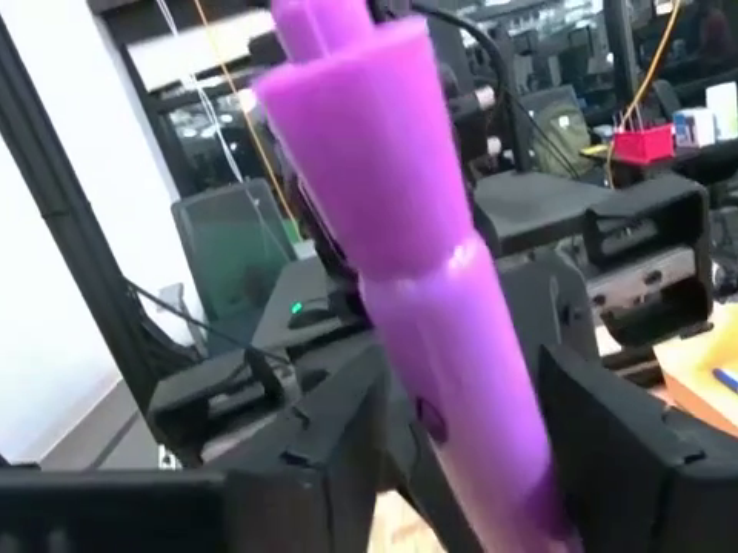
the spot at [737, 415] camera distance: 17.1 in
the spot at [671, 278] camera distance: 6.1 in
further back: the spot at [219, 225] or the spot at [377, 374]: the spot at [219, 225]
the spot at [701, 275] camera range: 6.0 in
the spot at [449, 413]/the spot at [511, 212] farther from lens: the spot at [511, 212]
spatial distance the spot at [701, 275] to the spot at [377, 374]: 5.0 in
